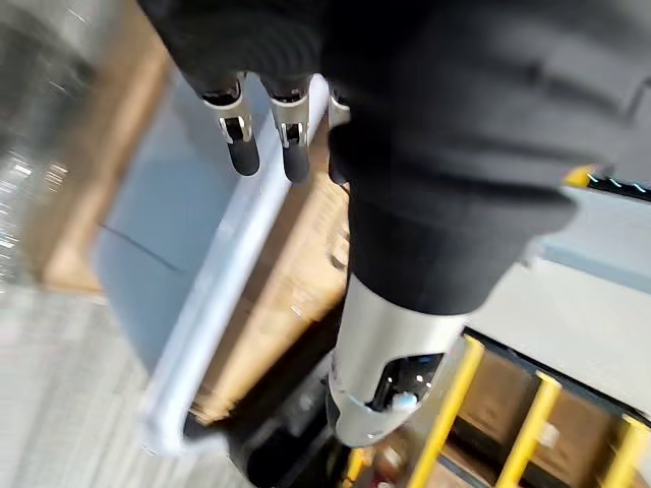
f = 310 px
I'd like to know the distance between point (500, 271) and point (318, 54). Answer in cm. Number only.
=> 7
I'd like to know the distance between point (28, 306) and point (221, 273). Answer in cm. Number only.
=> 52
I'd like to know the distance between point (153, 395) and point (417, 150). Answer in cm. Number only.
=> 29
